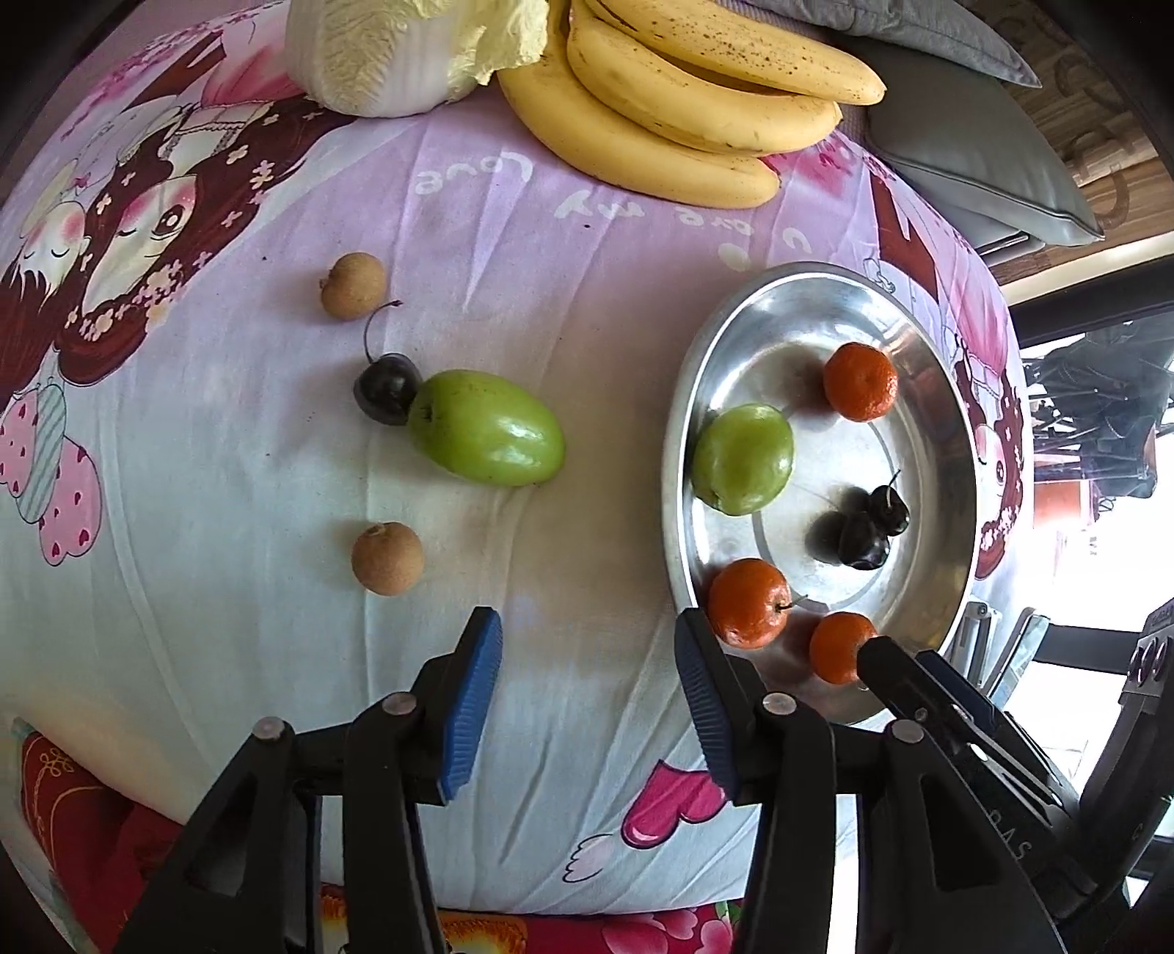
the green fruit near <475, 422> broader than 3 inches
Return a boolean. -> False
